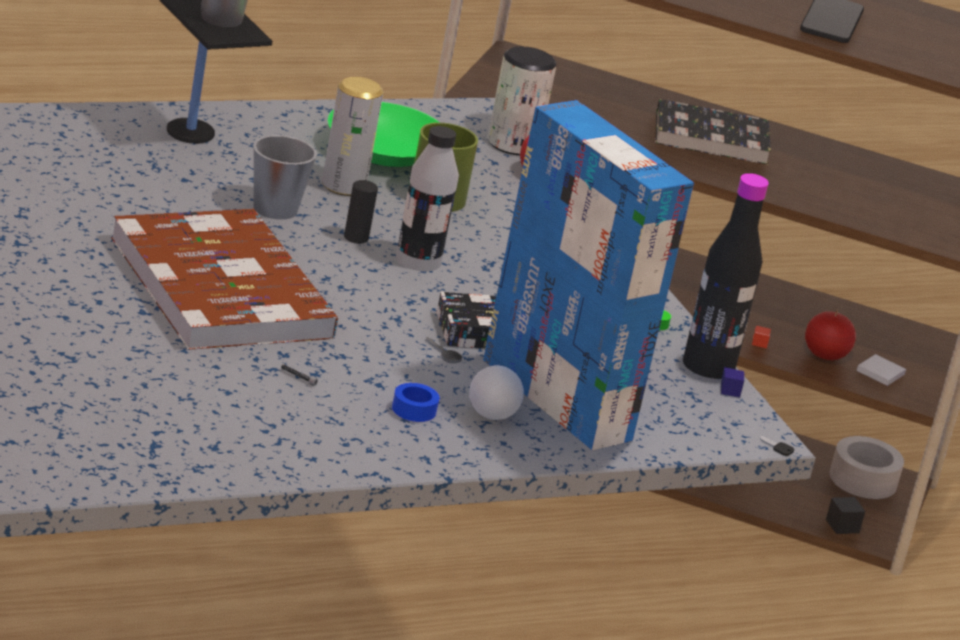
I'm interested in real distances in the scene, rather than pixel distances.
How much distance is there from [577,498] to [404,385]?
149.2 cm

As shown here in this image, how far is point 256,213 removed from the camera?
133.85 inches

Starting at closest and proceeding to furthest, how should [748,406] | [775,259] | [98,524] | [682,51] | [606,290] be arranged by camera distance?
1. [98,524]
2. [606,290]
3. [748,406]
4. [775,259]
5. [682,51]

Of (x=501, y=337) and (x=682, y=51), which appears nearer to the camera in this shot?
(x=501, y=337)

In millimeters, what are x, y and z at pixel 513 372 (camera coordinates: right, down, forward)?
(35, 55, 3132)

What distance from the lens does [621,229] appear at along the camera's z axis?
3028 millimetres

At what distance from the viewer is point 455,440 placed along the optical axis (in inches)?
121.80

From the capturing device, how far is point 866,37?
14.207 feet

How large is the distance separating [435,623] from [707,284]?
1.11 m

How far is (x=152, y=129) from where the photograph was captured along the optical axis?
360.6 cm

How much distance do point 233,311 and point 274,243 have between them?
17.4 cm

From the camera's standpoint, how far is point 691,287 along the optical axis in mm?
4679

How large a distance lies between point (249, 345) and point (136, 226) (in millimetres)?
228

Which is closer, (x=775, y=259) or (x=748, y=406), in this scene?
(x=748, y=406)

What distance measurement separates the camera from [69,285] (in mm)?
3234

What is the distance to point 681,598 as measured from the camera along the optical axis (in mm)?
4402

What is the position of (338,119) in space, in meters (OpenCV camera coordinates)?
(-0.165, -0.233, 3.500)
